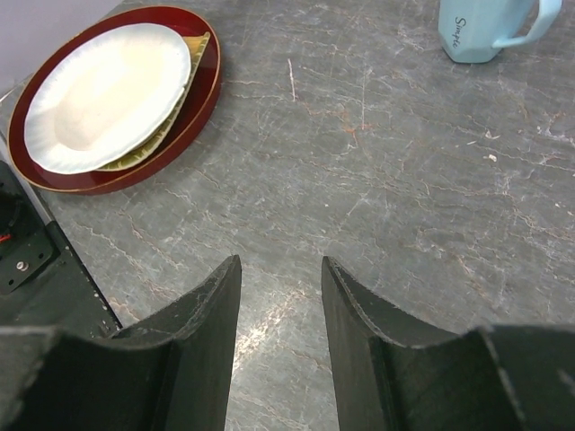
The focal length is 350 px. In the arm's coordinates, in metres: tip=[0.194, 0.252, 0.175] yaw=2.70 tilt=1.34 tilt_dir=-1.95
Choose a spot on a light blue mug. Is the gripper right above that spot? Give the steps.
Light blue mug: at (476, 27)
Spot straight below the gripper: (328, 327)
Gap right in the image ≈ 0.156 m
Gap up in the image ≈ 0.243 m
Image right, in the arm's axes = (cos(yaw), sin(yaw)) = (cos(2.70), sin(2.70)) = (-0.904, 0.427)
Image up, in the arm's axes = (-sin(yaw), cos(yaw)) = (-0.427, -0.904)
Move = gap right * image right + gap up * image up = 0.156 * (-0.904, 0.427) + 0.243 * (-0.427, -0.904) = (-0.245, -0.153) m
Goal = tip + move = (0.194, 0.252) + (-0.245, -0.153) = (-0.051, 0.099) m
Distance to move = sqrt((-0.245)^2 + (-0.153)^2) = 0.289 m
Lined up (within 0.02 m)? 0.289 >= 0.02, so no
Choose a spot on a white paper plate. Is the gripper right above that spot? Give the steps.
White paper plate: at (104, 99)
Spot straight below the gripper: (328, 327)
Gap right in the image ≈ -0.250 m
Gap up in the image ≈ 0.269 m
Image right, in the arm's axes = (cos(yaw), sin(yaw)) = (cos(2.70), sin(2.70)) = (-0.904, 0.427)
Image up, in the arm's axes = (-sin(yaw), cos(yaw)) = (-0.427, -0.904)
Move = gap right * image right + gap up * image up = -0.250 * (-0.904, 0.427) + 0.269 * (-0.427, -0.904) = (0.111, -0.350) m
Goal = tip + move = (0.194, 0.252) + (0.111, -0.350) = (0.305, -0.098) m
Distance to move = sqrt(0.111^2 + (-0.350)^2) = 0.367 m
Lined up (within 0.02 m)? 0.367 >= 0.02, so no
